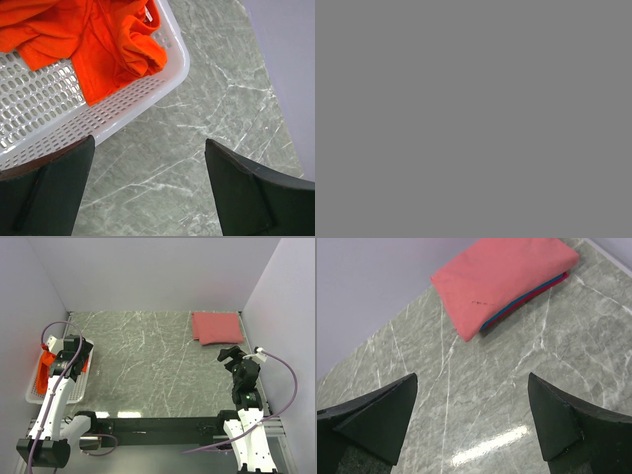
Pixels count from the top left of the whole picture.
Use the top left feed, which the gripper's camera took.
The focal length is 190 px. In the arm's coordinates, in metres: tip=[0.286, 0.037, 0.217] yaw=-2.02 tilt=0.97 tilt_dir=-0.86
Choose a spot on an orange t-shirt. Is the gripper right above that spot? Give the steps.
Orange t-shirt: at (98, 34)
Going straight down, the gripper lands at: (110, 131)
Error right in the picture ~ 0.003 m
Error up in the picture ~ 0.147 m
Picture right, in the arm's axes = (cos(yaw), sin(yaw)) = (cos(-2.02), sin(-2.02)) = (-0.434, -0.901)
Picture up, in the arm's axes = (-sin(yaw), cos(yaw)) = (0.901, -0.434)
Move = error right * picture right + error up * picture up = 0.003 * (-0.434, -0.901) + 0.147 * (0.901, -0.434) = (0.131, -0.067) m
Target = tip + move = (0.286, 0.037) + (0.131, -0.067) = (0.417, -0.030) m
Length of the move = sqrt(0.131**2 + (-0.067)**2) = 0.147 m
Lined up (within 0.02 m)? 0.147 >= 0.02, so no
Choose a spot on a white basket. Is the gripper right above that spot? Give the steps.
White basket: at (172, 73)
Going straight down, the gripper lands at: (110, 131)
Error right in the picture ~ 0.094 m
Error up in the picture ~ 0.082 m
Picture right, in the arm's axes = (cos(yaw), sin(yaw)) = (cos(-2.02), sin(-2.02)) = (-0.434, -0.901)
Picture up, in the arm's axes = (-sin(yaw), cos(yaw)) = (0.901, -0.434)
Move = error right * picture right + error up * picture up = 0.094 * (-0.434, -0.901) + 0.082 * (0.901, -0.434) = (0.033, -0.120) m
Target = tip + move = (0.286, 0.037) + (0.033, -0.120) = (0.319, -0.083) m
Length of the move = sqrt(0.033**2 + (-0.120)**2) = 0.124 m
Lined up (within 0.02 m)? 0.124 >= 0.02, so no
